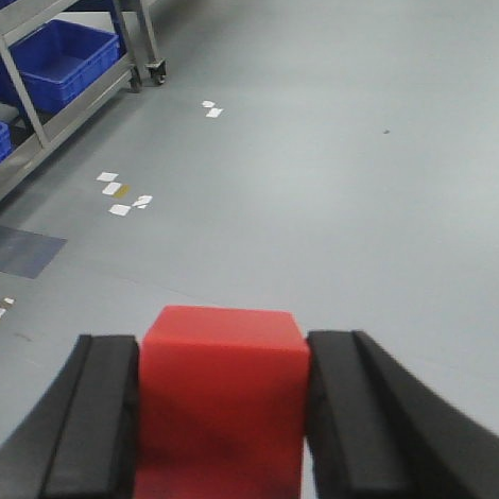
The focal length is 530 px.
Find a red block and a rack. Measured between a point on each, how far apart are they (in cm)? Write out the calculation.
Red block: at (222, 410), depth ≈ 10.5 cm
Rack: at (19, 89), depth ≈ 177.0 cm
Difference across the image ≈ 83.2 cm
Depth difference = 177.0 - 10.5 = 166.5 cm
Total distance = √(difference across the image² + depth difference²) = √(83.2² + 166.5²) = 186.1 cm
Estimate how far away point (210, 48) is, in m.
2.48
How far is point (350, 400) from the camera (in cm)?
9.4
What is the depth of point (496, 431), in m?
1.01
